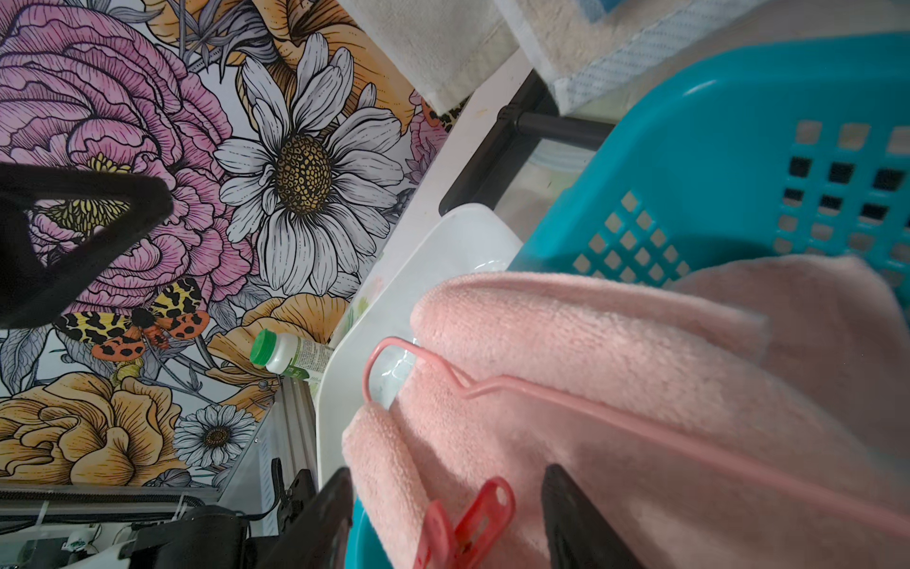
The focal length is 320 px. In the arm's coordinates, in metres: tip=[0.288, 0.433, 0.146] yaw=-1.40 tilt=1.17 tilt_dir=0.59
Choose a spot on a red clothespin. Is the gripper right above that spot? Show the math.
Red clothespin: at (450, 548)
Spot straight below the gripper: (504, 483)
Error right in the picture ≈ -0.015 m
Error up in the picture ≈ -0.018 m
Picture right, in the arm's axes = (cos(yaw), sin(yaw)) = (cos(-1.40), sin(-1.40)) = (0.170, -0.985)
Picture up, in the arm's axes = (-sin(yaw), cos(yaw)) = (0.985, 0.170)
Move = error right × picture right + error up × picture up = -0.015 × (0.170, -0.985) + (-0.018) × (0.985, 0.170) = (-0.020, 0.012) m
Goal = tip + move = (0.288, 0.433) + (-0.020, 0.012) = (0.268, 0.445) m
Distance to move = √((-0.020)² + 0.012²) = 0.023 m
Lined up (within 0.02 m)? 0.023 ≥ 0.02, so no
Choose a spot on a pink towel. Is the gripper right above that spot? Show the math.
Pink towel: at (661, 354)
Spot straight below the gripper: (504, 483)
Error right in the picture ≈ 0.060 m
Error up in the picture ≈ 0.027 m
Picture right, in the arm's axes = (cos(yaw), sin(yaw)) = (cos(-1.40), sin(-1.40)) = (0.170, -0.985)
Picture up, in the arm's axes = (-sin(yaw), cos(yaw)) = (0.985, 0.170)
Move = error right × picture right + error up × picture up = 0.060 × (0.170, -0.985) + 0.027 × (0.985, 0.170) = (0.037, -0.055) m
Goal = tip + move = (0.288, 0.433) + (0.037, -0.055) = (0.325, 0.378) m
Distance to move = √(0.037² + (-0.055)²) = 0.066 m
Lined up (within 0.02 m)? 0.066 ≥ 0.02, so no
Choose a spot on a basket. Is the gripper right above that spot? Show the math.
Basket: at (756, 160)
Spot straight below the gripper: (504, 483)
Error right in the picture ≈ 0.104 m
Error up in the picture ≈ 0.098 m
Picture right, in the arm's axes = (cos(yaw), sin(yaw)) = (cos(-1.40), sin(-1.40)) = (0.170, -0.985)
Picture up, in the arm's axes = (-sin(yaw), cos(yaw)) = (0.985, 0.170)
Move = error right × picture right + error up × picture up = 0.104 × (0.170, -0.985) + 0.098 × (0.985, 0.170) = (0.114, -0.086) m
Goal = tip + move = (0.288, 0.433) + (0.114, -0.086) = (0.402, 0.347) m
Distance to move = √(0.114² + (-0.086)²) = 0.143 m
Lined up (within 0.02 m)? 0.143 ≥ 0.02, so no
